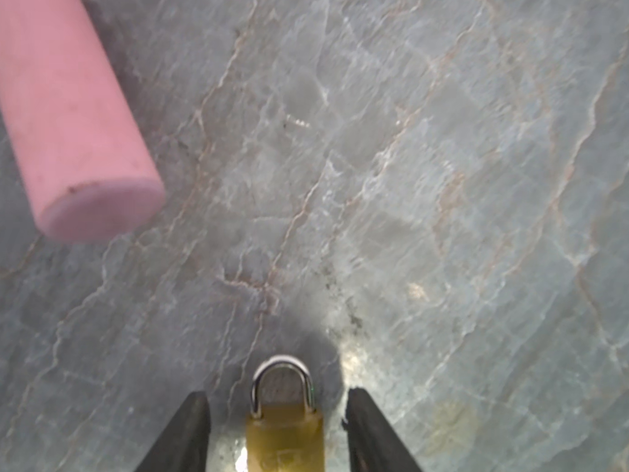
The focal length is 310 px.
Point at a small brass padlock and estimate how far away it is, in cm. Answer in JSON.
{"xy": [286, 449], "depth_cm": 9.3}
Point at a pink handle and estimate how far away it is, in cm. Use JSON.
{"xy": [57, 99], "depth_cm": 5.9}
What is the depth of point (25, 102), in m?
0.060
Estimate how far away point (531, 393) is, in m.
0.112
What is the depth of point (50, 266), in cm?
9.4
